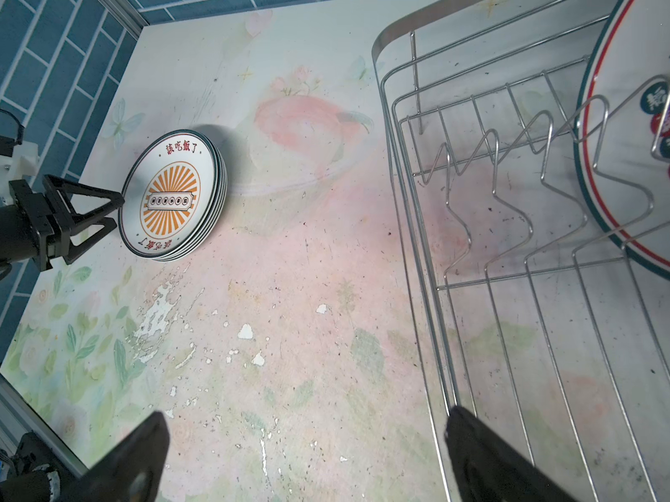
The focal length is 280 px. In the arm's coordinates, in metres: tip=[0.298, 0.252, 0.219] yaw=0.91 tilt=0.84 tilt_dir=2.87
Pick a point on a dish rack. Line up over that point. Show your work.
Dish rack: at (557, 340)
Going straight down, the gripper lands at: (382, 379)
Gap right in the picture ~ 0.144 m
Gap up in the picture ~ 0.031 m
Picture right, in the arm's axes = (cos(yaw), sin(yaw)) = (cos(0.91), sin(0.91)) = (0.614, 0.790)
Picture up, in the arm's axes = (-sin(yaw), cos(yaw)) = (-0.790, 0.614)
Move = gap right * picture right + gap up * picture up = 0.144 * (0.614, 0.790) + 0.031 * (-0.790, 0.614) = (0.064, 0.133) m
Target = tip + move = (0.298, 0.252) + (0.064, 0.133) = (0.362, 0.385) m
Length of the move = sqrt(0.064**2 + 0.133**2) = 0.148 m
Lined up already (within 0.02 m)? 0.148 >= 0.02, so no
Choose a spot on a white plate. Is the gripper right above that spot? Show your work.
White plate: at (169, 185)
Going straight down, the gripper lands at: (382, 379)
Gap right in the picture ~ -0.277 m
Gap up in the picture ~ 0.244 m
Picture right, in the arm's axes = (cos(yaw), sin(yaw)) = (cos(0.91), sin(0.91)) = (0.614, 0.790)
Picture up, in the arm's axes = (-sin(yaw), cos(yaw)) = (-0.790, 0.614)
Move = gap right * picture right + gap up * picture up = -0.277 * (0.614, 0.790) + 0.244 * (-0.790, 0.614) = (-0.363, -0.069) m
Target = tip + move = (0.298, 0.252) + (-0.363, -0.069) = (-0.065, 0.183) m
Length of the move = sqrt((-0.363)**2 + (-0.069)**2) = 0.369 m
Lined up (within 0.02 m)? 0.369 >= 0.02, so no
